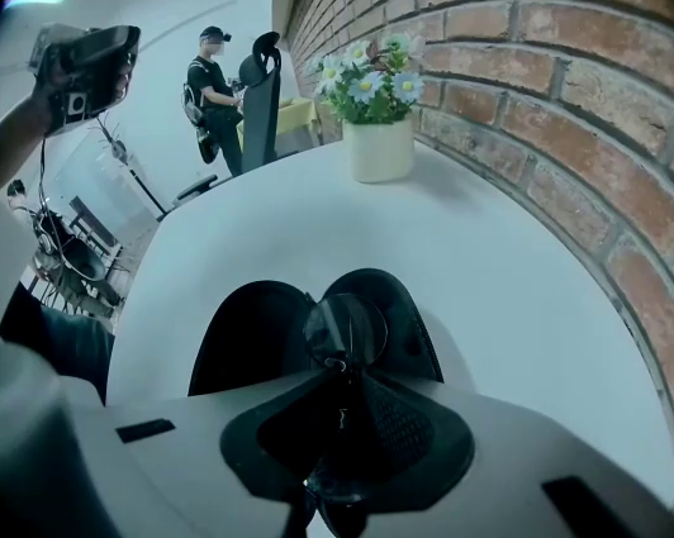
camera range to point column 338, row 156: 13.5 inches
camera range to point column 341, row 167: 12.2 inches
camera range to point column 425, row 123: 12.0 inches
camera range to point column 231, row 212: 11.5 inches
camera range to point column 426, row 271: 6.3 inches
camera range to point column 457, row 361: 4.4 inches
